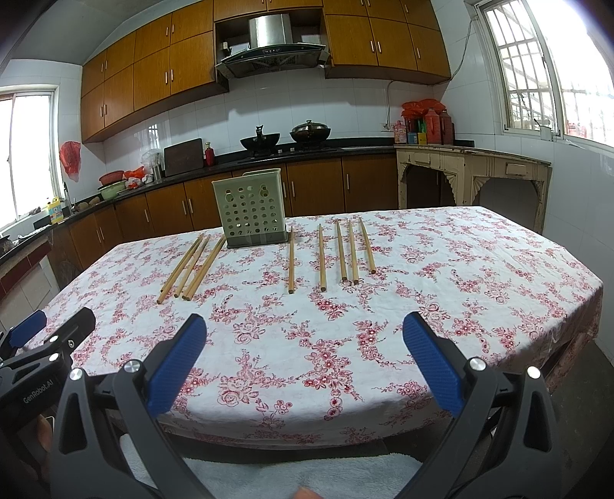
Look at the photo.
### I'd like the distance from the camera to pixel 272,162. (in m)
1.5 m

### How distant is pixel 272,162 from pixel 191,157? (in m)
1.0 m

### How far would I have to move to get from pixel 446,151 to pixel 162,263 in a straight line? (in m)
1.2 m

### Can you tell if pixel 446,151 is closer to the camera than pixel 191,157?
Yes

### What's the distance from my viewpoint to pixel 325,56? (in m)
1.4 m

